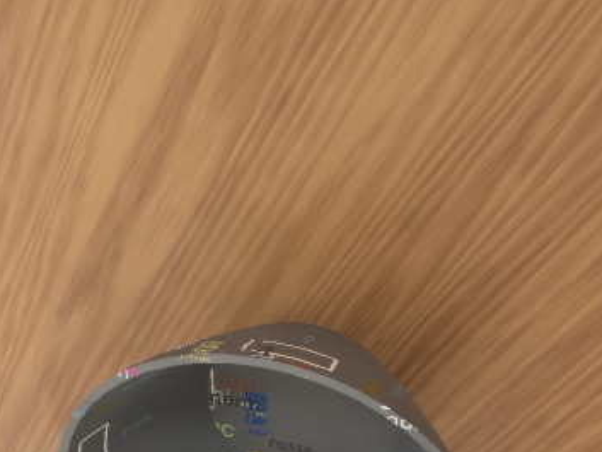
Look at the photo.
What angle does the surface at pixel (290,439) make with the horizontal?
about 0 degrees

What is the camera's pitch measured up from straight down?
about 29 degrees

